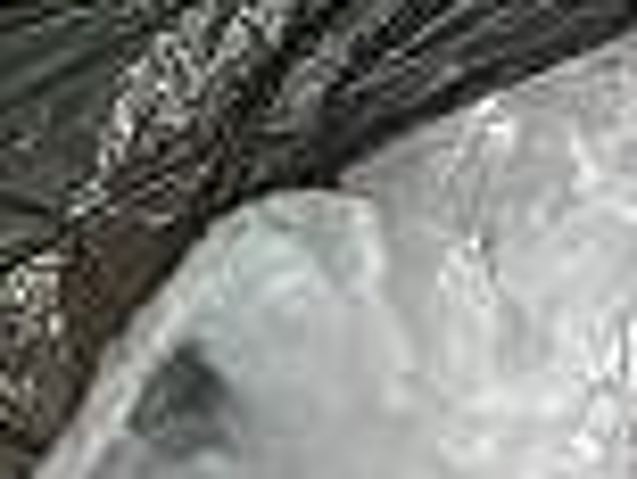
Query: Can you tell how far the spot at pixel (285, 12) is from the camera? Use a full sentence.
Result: The distance from the camera to the spot at pixel (285, 12) is 5.9 in.
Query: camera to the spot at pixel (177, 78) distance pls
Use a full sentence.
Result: The camera sees the spot at pixel (177, 78) at a depth of 5.6 in.
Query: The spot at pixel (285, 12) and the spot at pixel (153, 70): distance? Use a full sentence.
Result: Measured in 3D, the distance from the spot at pixel (285, 12) to the spot at pixel (153, 70) is 1.1 in.
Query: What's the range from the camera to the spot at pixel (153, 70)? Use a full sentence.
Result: From the lens, the spot at pixel (153, 70) is about 5.6 in away.
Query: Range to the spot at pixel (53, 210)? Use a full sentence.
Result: The estimated depth of the spot at pixel (53, 210) from the camera is 5.4 in.
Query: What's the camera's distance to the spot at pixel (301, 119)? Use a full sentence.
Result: The camera sees the spot at pixel (301, 119) at a depth of 5.7 in.
